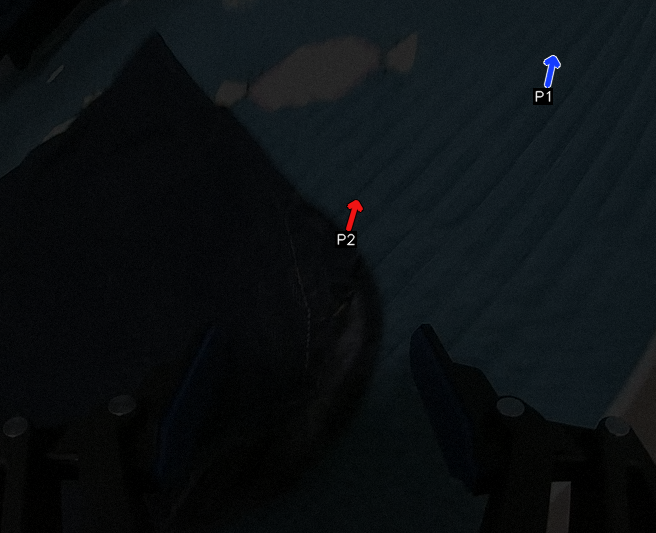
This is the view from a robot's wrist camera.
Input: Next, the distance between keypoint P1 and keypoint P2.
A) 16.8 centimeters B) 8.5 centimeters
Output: A
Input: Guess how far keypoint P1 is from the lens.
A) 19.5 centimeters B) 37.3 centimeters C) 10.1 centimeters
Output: A
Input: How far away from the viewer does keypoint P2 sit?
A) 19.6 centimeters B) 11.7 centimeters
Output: A
